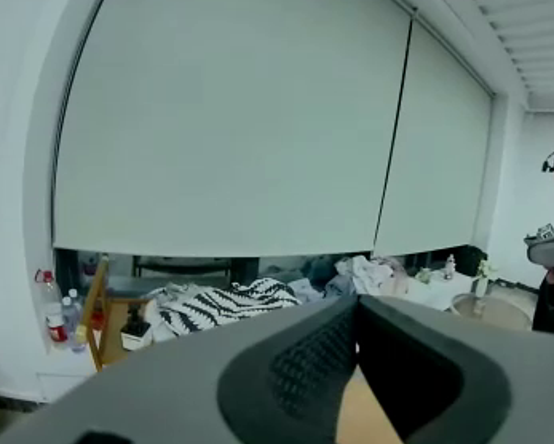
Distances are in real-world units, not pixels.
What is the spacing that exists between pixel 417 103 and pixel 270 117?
3.799ft

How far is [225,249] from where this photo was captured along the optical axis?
1210mm

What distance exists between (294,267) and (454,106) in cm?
201.0

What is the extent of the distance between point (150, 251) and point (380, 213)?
1.342m

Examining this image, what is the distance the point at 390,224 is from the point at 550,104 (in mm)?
3162

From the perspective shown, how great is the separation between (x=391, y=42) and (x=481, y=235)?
2.364m

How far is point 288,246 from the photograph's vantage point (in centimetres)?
133.2

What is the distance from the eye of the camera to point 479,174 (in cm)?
202.8

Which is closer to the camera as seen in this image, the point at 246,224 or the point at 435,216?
the point at 246,224

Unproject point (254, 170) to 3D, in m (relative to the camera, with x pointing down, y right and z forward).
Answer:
(-0.242, -0.111, 1.158)

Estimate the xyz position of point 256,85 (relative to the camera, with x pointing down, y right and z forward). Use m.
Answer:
(-0.622, -0.125, 1.042)

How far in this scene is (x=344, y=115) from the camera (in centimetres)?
124.4

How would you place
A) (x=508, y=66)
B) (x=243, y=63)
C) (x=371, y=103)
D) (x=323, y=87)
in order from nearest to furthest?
(x=243, y=63), (x=323, y=87), (x=371, y=103), (x=508, y=66)

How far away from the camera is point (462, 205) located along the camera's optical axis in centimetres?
198.4

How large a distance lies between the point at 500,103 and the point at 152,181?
3.380 metres

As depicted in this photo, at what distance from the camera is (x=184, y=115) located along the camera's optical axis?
3.226 ft

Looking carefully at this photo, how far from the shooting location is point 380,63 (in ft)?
4.015

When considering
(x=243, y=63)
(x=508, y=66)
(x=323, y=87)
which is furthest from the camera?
(x=508, y=66)

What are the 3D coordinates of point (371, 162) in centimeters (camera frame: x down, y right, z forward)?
(-37.2, 57.8, 139.9)

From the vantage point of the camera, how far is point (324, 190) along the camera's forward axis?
4.359 ft

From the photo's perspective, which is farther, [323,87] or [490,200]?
[490,200]

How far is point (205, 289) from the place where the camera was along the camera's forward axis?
955 mm

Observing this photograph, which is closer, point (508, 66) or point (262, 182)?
point (262, 182)
